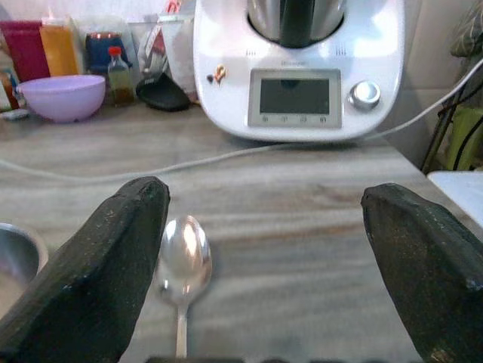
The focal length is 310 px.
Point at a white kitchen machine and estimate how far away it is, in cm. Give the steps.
Location: (298, 65)
Edges: (195, 71), (402, 71)
Size in the image = 402 - 195 = 207 px
True size: about 27.6 cm
Depth = focal length * true size / size in the image = 310 * 27.6 / 207 = 41.3 cm
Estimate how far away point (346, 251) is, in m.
0.233
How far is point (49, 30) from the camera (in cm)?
57.7
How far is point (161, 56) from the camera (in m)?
0.608
